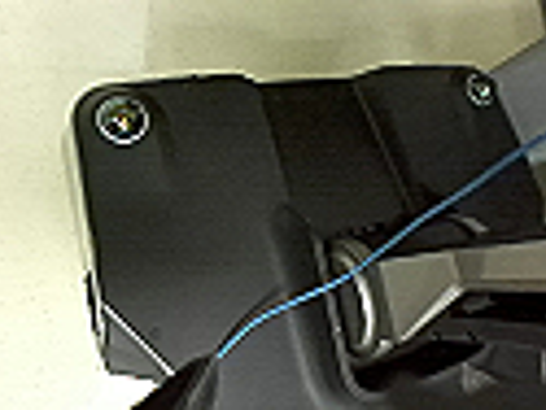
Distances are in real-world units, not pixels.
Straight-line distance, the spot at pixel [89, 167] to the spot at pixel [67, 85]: 0.374 metres.
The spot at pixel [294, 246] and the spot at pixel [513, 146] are 0.430 metres apart.
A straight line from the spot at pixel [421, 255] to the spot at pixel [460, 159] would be 0.322 metres long.
